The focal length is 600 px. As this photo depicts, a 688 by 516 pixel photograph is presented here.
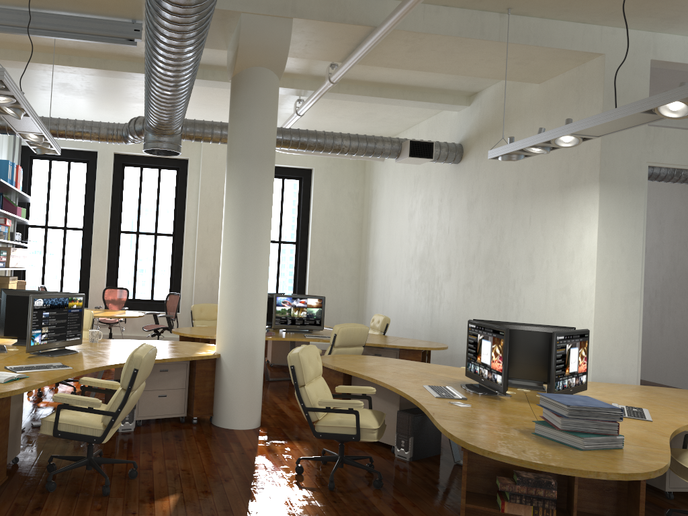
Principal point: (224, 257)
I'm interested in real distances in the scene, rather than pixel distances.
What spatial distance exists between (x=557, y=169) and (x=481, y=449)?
16.5 feet

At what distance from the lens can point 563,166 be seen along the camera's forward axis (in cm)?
688

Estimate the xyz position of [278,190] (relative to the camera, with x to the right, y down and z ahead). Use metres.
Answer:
(1.91, -2.41, 21.31)

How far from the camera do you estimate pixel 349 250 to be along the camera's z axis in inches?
517

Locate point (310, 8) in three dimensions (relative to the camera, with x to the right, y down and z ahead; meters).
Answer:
(0.85, -2.48, 5.91)

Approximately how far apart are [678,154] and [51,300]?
22.1 ft

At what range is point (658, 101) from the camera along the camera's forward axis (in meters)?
4.04

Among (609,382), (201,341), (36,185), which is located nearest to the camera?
(609,382)

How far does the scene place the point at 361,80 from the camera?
28.1ft

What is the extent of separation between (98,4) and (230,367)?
383cm

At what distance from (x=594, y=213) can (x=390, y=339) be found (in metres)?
3.22

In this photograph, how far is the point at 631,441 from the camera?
11.4 ft

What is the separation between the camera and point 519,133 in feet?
25.4

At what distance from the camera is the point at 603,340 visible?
6.30 metres

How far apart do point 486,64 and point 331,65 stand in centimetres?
179

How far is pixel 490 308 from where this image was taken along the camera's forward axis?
26.8 feet

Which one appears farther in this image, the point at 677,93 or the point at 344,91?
the point at 344,91

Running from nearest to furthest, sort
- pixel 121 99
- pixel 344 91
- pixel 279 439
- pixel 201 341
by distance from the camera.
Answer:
pixel 279 439 → pixel 201 341 → pixel 344 91 → pixel 121 99

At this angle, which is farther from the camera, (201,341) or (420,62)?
(201,341)

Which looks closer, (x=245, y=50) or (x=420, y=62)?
(x=245, y=50)

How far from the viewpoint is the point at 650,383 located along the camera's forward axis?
423 inches

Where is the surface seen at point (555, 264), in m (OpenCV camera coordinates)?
(3.84, 0.07, 6.91)

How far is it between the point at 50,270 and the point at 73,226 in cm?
153
